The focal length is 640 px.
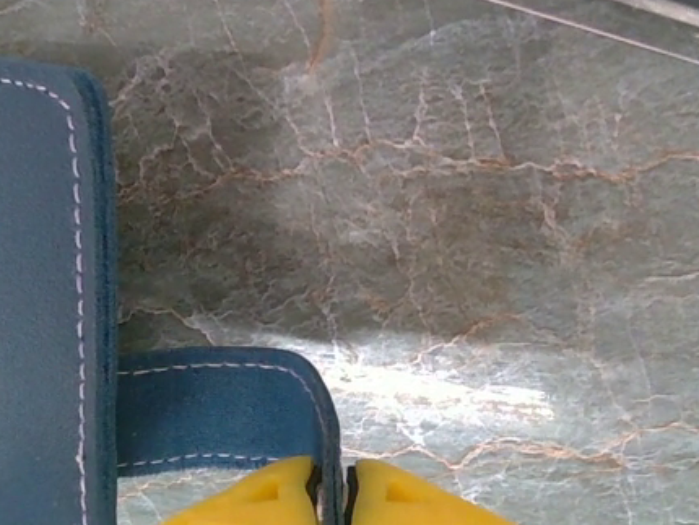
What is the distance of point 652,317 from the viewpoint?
11.0cm

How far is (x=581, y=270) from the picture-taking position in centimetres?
11.0

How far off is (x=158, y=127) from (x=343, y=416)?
0.07 meters

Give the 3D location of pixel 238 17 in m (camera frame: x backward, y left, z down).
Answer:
(-0.105, 0.019, -0.041)

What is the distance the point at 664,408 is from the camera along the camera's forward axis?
0.378 ft

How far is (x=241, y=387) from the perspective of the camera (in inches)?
4.40

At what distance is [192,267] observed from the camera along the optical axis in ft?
0.40

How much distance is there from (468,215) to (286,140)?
0.03m

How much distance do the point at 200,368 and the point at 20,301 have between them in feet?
0.11

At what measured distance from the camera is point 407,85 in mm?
104

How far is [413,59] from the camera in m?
0.10

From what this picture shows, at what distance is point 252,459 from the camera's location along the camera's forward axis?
0.12 metres

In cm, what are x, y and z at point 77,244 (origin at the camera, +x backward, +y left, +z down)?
(-8.4, 3.6, -0.2)

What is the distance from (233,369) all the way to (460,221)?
47mm

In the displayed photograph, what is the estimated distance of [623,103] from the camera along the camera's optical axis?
100 millimetres

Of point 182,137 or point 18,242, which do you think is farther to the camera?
point 182,137

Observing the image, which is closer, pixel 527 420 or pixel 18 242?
pixel 18 242

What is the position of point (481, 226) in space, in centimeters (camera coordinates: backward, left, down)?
(-11.0, -2.3, -0.6)

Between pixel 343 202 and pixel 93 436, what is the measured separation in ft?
0.18

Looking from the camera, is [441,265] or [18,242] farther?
[441,265]

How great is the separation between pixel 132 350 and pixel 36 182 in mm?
53
